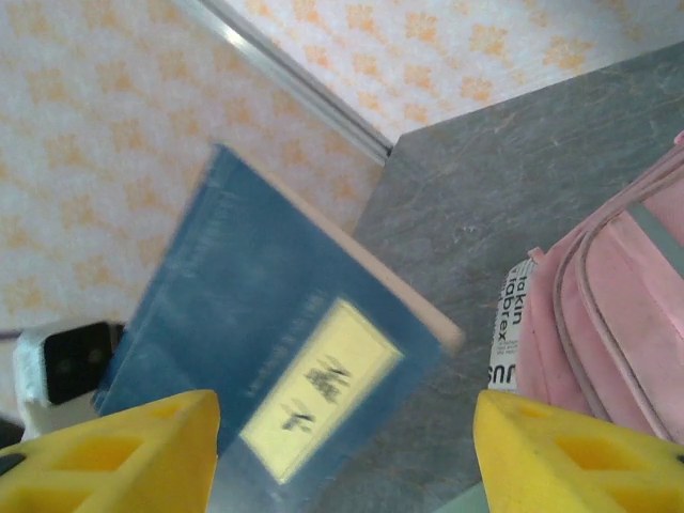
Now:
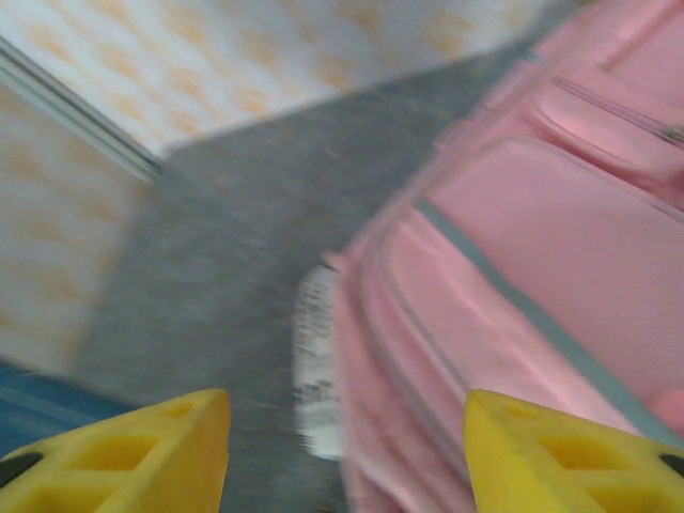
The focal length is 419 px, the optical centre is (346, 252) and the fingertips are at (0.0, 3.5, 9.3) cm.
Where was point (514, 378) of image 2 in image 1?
out of view
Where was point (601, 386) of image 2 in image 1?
out of view
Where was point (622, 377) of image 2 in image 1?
out of view
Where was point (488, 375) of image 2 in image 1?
[676, 395]
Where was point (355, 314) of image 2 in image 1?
[545, 309]
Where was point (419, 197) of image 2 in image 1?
[636, 199]
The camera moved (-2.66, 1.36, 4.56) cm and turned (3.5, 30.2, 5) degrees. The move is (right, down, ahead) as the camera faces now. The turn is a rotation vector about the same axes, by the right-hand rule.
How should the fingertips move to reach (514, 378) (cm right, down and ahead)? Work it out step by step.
In image 1: out of view, so can't triangulate
Estimated depth ≈ 20.5 cm
Right of the camera = (x - centre x) * depth / focal length = (514 - 346) * 20.5 / 419 = 8.2 cm
Down from the camera = (y - centre y) * depth / focal length = (378 - 252) * 20.5 / 419 = 6.2 cm
Offset = (right, down, depth) - fingertips = (8.2, 6.2, 20.5) - (0.0, 3.5, 9.3) = (8.2, 2.7, 11.2) cm
Between the fingers? no
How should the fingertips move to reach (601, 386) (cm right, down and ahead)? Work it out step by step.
In image 1: out of view, so can't triangulate
Estimated depth ≈ 18.3 cm
Right of the camera ≈ 11.3 cm
Down from the camera ≈ 5.9 cm
Offset = (right, down, depth) - fingertips = (11.3, 5.9, 18.3) - (0.0, 3.5, 9.3) = (11.3, 2.4, 9.0) cm
Between the fingers? no
